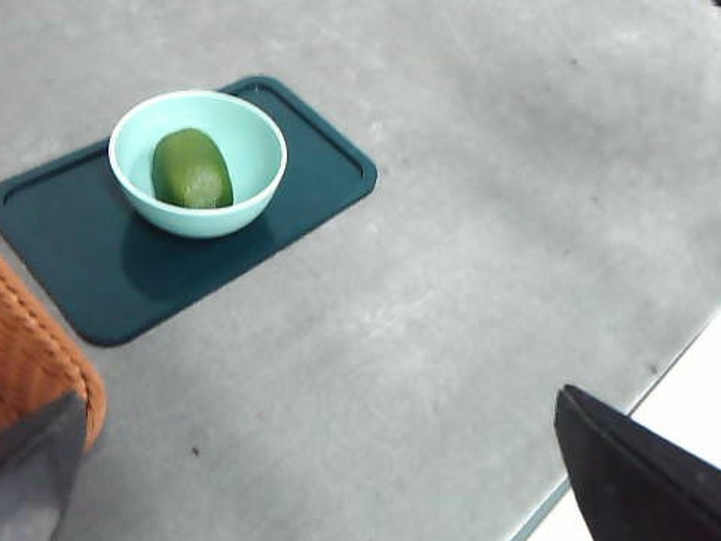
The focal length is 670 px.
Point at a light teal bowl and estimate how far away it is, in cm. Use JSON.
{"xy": [136, 134], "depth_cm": 49.1}
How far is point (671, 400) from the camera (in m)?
0.461
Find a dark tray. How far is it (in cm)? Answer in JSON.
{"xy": [312, 156], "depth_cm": 56.1}
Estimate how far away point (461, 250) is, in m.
0.522
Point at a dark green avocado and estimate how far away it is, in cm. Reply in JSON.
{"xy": [191, 170], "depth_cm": 46.6}
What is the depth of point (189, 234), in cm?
47.4
